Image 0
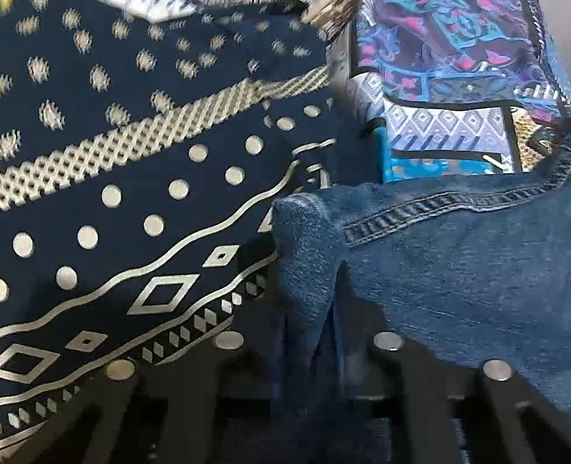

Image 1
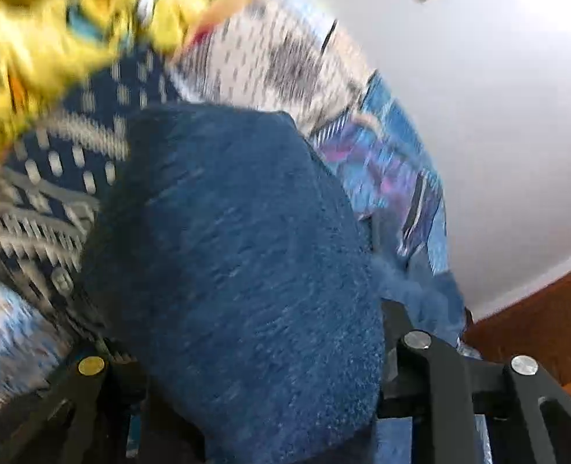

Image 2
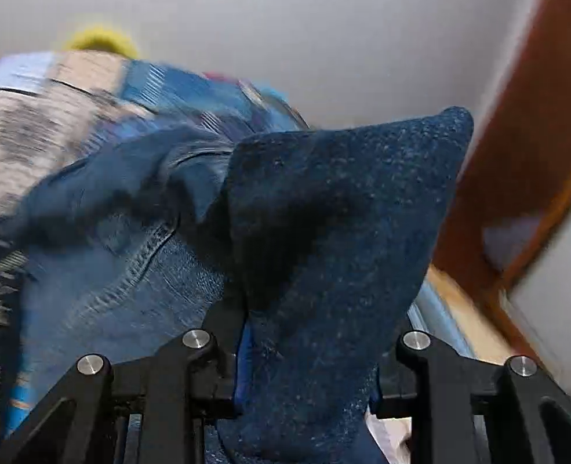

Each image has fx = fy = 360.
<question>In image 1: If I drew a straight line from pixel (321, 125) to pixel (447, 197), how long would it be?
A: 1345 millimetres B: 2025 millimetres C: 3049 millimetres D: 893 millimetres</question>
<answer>A</answer>
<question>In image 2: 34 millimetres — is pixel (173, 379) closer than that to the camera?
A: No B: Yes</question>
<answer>A</answer>
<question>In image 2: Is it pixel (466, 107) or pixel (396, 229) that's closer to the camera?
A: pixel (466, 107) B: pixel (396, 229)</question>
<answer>B</answer>
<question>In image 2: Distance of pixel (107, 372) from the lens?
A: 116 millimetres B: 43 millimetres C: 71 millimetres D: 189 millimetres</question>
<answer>C</answer>
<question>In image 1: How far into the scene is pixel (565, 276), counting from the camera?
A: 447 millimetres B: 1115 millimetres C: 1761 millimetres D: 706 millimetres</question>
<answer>C</answer>
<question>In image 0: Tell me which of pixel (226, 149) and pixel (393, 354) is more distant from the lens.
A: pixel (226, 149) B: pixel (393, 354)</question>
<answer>A</answer>
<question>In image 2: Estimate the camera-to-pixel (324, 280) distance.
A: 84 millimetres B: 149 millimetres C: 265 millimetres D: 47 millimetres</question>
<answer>A</answer>
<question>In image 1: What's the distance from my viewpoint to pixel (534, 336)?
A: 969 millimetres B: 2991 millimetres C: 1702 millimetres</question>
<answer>C</answer>
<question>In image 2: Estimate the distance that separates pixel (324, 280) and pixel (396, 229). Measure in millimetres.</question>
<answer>21 millimetres.</answer>
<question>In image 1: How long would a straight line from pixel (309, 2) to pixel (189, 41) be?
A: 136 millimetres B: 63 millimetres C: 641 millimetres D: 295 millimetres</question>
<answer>D</answer>
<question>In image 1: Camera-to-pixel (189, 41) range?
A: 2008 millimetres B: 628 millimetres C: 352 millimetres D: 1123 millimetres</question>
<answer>C</answer>
